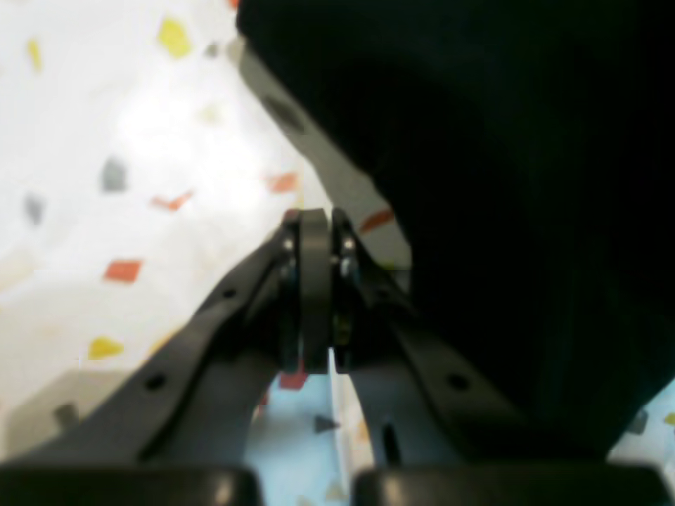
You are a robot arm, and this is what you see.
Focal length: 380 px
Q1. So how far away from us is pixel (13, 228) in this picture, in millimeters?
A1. roughly 89 millimeters

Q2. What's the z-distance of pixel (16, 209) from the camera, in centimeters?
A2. roughly 8.9 centimeters

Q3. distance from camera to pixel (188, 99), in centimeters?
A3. roughly 10.7 centimeters

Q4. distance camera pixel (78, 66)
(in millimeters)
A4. roughly 96 millimeters

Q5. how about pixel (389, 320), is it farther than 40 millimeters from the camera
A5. yes

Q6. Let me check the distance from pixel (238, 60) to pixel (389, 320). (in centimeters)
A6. roughly 8.8 centimeters

